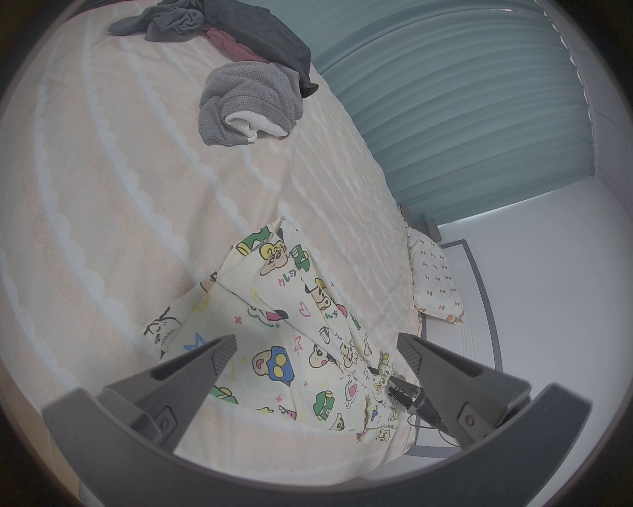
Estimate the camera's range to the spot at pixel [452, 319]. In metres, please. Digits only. 0.807
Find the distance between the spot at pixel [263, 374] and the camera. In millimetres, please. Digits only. 146
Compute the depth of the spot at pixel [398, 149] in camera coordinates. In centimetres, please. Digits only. 116.8
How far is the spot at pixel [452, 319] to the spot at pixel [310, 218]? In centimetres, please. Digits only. 107.2
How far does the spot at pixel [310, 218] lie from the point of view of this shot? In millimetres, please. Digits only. 289
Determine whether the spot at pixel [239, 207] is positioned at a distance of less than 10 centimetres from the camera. no
